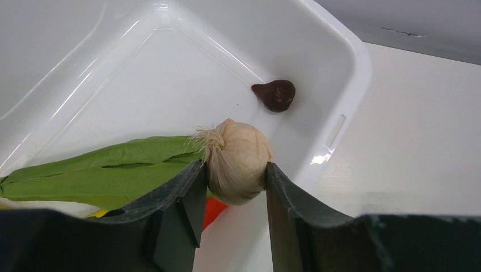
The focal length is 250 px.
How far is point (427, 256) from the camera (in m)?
0.030
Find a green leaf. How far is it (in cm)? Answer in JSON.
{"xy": [102, 173], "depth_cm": 26.8}
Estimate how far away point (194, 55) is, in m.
0.371
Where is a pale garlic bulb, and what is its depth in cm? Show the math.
Position in the image: (238, 156)
Edges: (224, 121), (250, 200)
Size in pixels = sqrt((250 - 224)^2 + (200 - 121)^2) = 83 px
Actual size: about 4.8 cm
Distance from the camera = focal length * actual size / size in pixels = 250 * 4.8 / 83 = 14.5 cm
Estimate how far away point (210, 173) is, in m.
0.139
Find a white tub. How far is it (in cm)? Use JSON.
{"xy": [351, 74], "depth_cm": 26.4}
